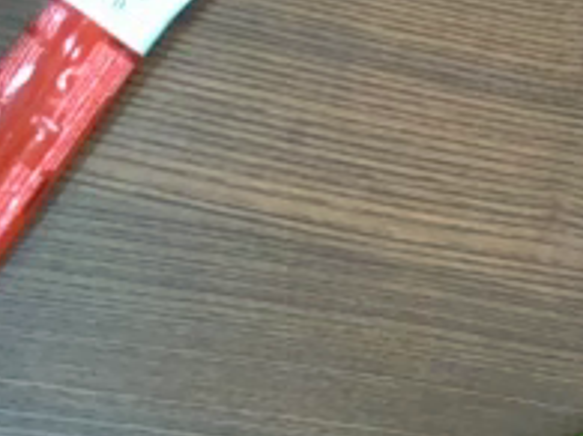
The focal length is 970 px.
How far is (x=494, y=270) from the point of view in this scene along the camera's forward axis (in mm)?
272

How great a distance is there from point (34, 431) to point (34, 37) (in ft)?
0.35

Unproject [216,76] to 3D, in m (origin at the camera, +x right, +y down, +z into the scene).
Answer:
(-0.019, -0.038, 0.268)

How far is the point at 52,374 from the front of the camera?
27.2 cm

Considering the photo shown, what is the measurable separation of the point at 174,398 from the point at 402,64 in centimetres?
11.2

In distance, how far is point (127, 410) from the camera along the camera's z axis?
273 millimetres

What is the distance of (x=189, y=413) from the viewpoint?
27.3 cm

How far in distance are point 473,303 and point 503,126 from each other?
0.05 meters

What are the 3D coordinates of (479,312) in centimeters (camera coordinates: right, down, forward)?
(5.4, 2.7, 27.3)

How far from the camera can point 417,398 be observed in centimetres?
27.4

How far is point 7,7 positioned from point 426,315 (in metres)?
0.14

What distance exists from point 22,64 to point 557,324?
0.16 meters

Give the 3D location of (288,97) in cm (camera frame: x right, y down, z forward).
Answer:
(0.0, -3.3, 26.8)

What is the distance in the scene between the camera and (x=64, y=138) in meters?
0.26

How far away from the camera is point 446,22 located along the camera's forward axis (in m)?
0.27

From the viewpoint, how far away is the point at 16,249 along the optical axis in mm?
270

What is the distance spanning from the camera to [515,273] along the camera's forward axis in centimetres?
27.2
